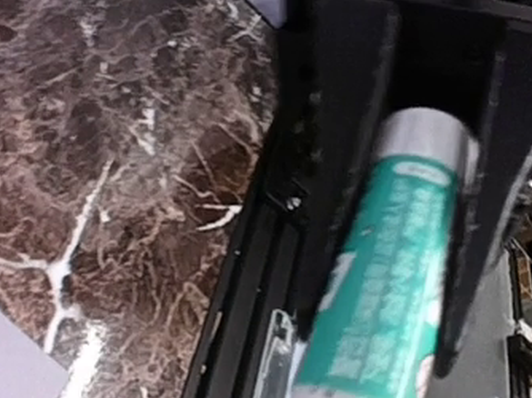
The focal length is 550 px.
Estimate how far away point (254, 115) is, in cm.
53.9
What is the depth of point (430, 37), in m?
0.131
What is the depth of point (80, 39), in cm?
40.1
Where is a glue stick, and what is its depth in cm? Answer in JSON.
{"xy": [359, 390], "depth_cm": 7.9}
